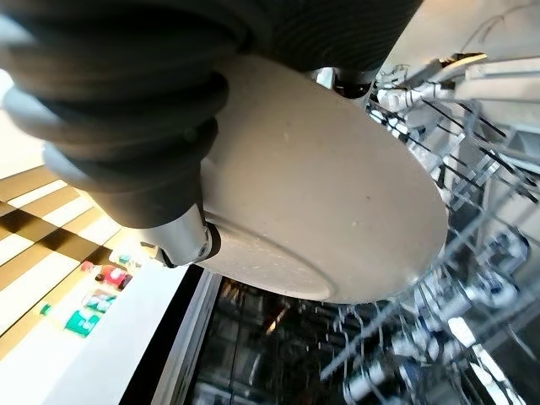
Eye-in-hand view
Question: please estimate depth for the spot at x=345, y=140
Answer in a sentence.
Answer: Its depth is about 3.2 inches.

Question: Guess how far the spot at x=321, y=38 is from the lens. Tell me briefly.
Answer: Looks like 2.9 inches.

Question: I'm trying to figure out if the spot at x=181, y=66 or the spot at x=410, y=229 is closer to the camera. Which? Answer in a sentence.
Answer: I'd say the spot at x=181, y=66.

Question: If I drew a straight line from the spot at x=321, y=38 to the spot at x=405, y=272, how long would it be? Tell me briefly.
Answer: 3.6 inches or so.

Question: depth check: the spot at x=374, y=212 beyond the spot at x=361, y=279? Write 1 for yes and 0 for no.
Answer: 0

